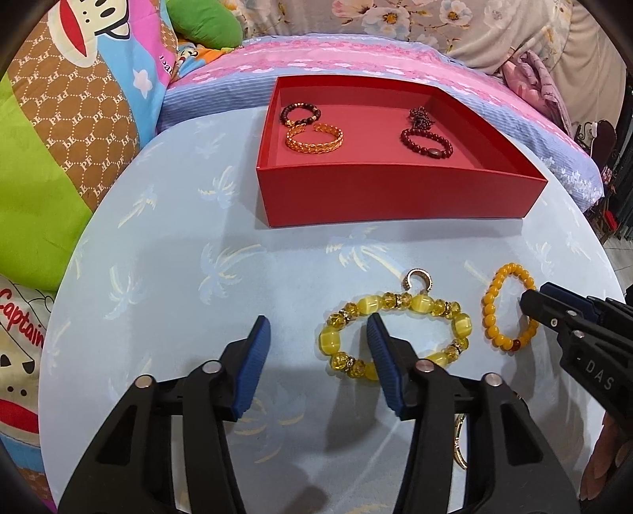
Tell me the distance from the camera to point (182, 221).
[A] 85 mm
[B] 170 mm
[C] 21 mm
[D] 42 mm
B
Estimate the extra distance from the camera to point (286, 172) compared with point (406, 359).
[A] 11 mm
[B] 47 mm
[C] 29 mm
[D] 18 mm
B
Does point (453, 252) lie farther from the camera than point (362, 428)?
[A] No
[B] Yes
B
What is the depth value of point (471, 93)?
[A] 357 mm
[B] 229 mm
A
the depth at point (446, 250)?
[A] 89 mm
[B] 153 mm
B
What is the Euclidean distance between point (471, 93) and point (182, 221)?
[A] 1810 mm
[B] 1025 mm
[C] 581 mm
C
